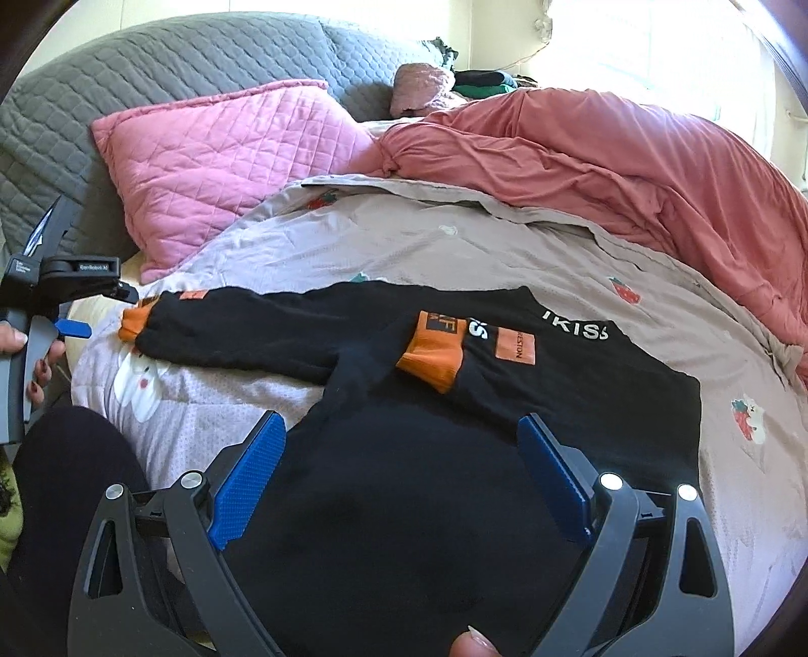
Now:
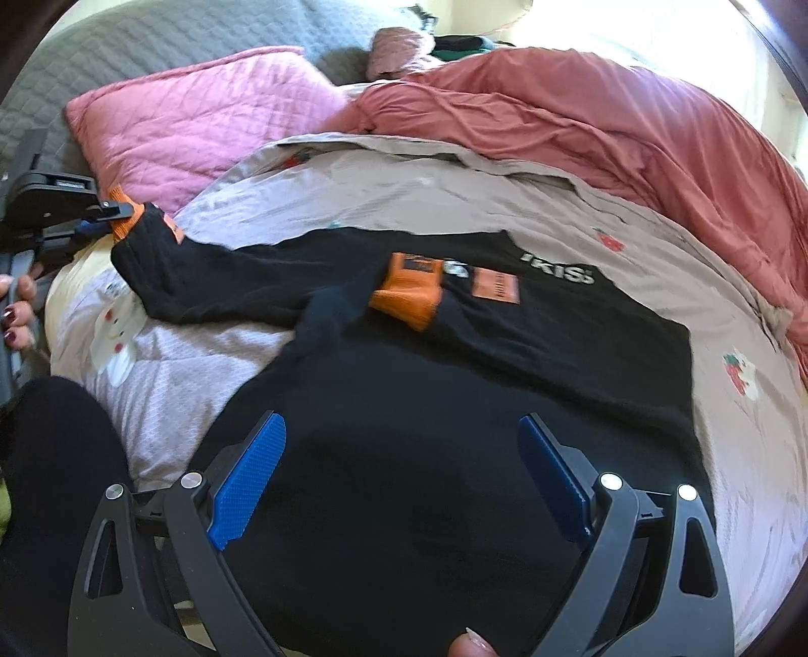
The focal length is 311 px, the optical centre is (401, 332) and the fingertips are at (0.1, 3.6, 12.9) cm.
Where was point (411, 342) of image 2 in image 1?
[434, 404]
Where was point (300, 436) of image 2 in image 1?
[325, 497]
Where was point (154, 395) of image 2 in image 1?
[182, 437]
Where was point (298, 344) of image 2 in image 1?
[326, 405]
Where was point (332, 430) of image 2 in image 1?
[357, 489]
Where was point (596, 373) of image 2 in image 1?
[605, 433]
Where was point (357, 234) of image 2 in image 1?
[383, 289]
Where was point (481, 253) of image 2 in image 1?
[501, 312]
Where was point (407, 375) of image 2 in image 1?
[429, 437]
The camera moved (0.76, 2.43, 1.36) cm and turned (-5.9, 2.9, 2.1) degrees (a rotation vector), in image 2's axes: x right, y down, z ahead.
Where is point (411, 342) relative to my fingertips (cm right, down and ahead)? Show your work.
In image 1: (434, 404)
Lens distortion: small
Without the rotation = (434, 404) rotated by (5.9, -2.9, -2.1) degrees = (420, 370)
Shift in y = 370 - 342 = 28 px
Pixels from centre = 370 - 332 = 38 px
Depth = (focal length · move down - pixels from centre · move ahead) / shift = (311 · 2.43 - 38 · 1.36) / 28 = (755.73 - 51.68) / 28 = 704.05 / 28 = 25.1 cm
Right of the camera = (x - centre x) · depth / focal length = (411 - 401) · 25.1 / 311 = 0.8 cm
Down from the camera = (y - centre y) · depth / focal length = (342 - 332) · 25.1 / 311 = 0.8 cm
Offset = (right, down, depth) - fingertips = (0.8, 0.8, 25.1) - (0.1, 3.6, 12.9) = (0.7, -2.8, 12.2) cm
If I closed now, would that point be between the fingertips? no
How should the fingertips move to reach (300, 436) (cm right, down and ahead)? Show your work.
In image 1: (325, 497)
Lens distortion: too large to triangulate
Depth ≈ 17.4 cm
Right of the camera ≈ -6.1 cm
Down from the camera ≈ 6.3 cm
Offset = (right, down, depth) - fingertips = (-6.1, 6.3, 17.4) - (0.1, 3.6, 12.9) = (-6.2, 2.7, 4.5) cm
If I closed now, would that point be between the fingertips? no
